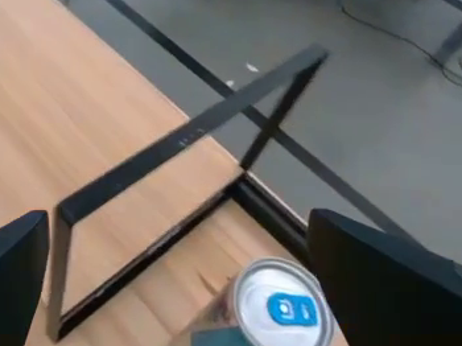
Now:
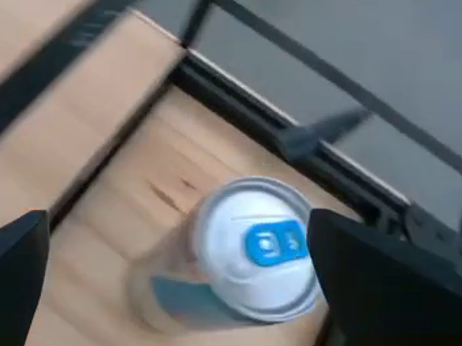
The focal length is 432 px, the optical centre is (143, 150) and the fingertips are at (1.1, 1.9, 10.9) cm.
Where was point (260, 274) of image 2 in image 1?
[282, 329]
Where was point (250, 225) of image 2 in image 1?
[272, 292]
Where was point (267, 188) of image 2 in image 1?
[284, 267]
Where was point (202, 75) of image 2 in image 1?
[254, 193]
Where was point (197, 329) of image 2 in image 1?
out of view
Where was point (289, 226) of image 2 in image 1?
[303, 299]
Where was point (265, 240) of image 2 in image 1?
[284, 305]
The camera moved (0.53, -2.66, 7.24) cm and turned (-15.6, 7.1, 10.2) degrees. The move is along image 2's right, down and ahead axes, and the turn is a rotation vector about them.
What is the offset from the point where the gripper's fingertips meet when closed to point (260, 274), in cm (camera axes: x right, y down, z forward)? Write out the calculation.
In image 1: (282, 329)
Lens distortion: small
Corrected for the turn = (282, 329) rotated by (15.6, -7.1, -10.2) degrees = (235, 179)
Parallax in y = 179 − 274 = -95 px
Pixels from centre = 179 − 150 = 29 px
Depth = (focal length × move down − pixels from centre × move ahead) ÷ parallax = (432 × (-2.66) − 29 × 7.24) ÷ (-95) = (-1149.12 − 209.96) ÷ (-95) = -1359.08 ÷ (-95) = 14.3 cm
Right of the camera = (x − centre x) × depth ÷ focal length = (260 − 143) × 14.3 ÷ 432 = 3.9 cm
Down from the camera = (y − centre y) × depth ÷ focal length = (274 − 150) × 14.3 ÷ 432 = 4.1 cm
Offset = (right, down, depth) − fingertips = (3.9, 4.1, 14.3) − (1.1, 1.9, 10.9) = (2.8, 2.2, 3.4) cm
Between the fingers? no
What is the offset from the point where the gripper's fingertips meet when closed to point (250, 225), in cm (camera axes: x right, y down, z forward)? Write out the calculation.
In image 1: (272, 292)
Lens distortion: small
Corrected for the turn = (272, 292) rotated by (15.6, -7.1, -10.2) degrees = (223, 149)
Parallax in y = 149 − 225 = -76 px
Pixels from centre = 149 − 150 = -1 px
Depth = (focal length × move down − pixels from centre × move ahead) ÷ parallax = (432 × (-2.66) − (-1) × 7.24) ÷ (-76) = (-1149.12 − (-7.24)) ÷ (-76) = -1141.88 ÷ (-76) = 15.0 cm
Right of the camera = (x − centre x) × depth ÷ focal length = (250 − 143) × 15.0 ÷ 432 = 3.7 cm
Down from the camera = (y − centre y) × depth ÷ focal length = (225 − 150) × 15.0 ÷ 432 = 2.6 cm
Offset = (right, down, depth) − fingertips = (3.7, 2.6, 15.0) − (1.1, 1.9, 10.9) = (2.6, 0.7, 4.1) cm
Between the fingers? no
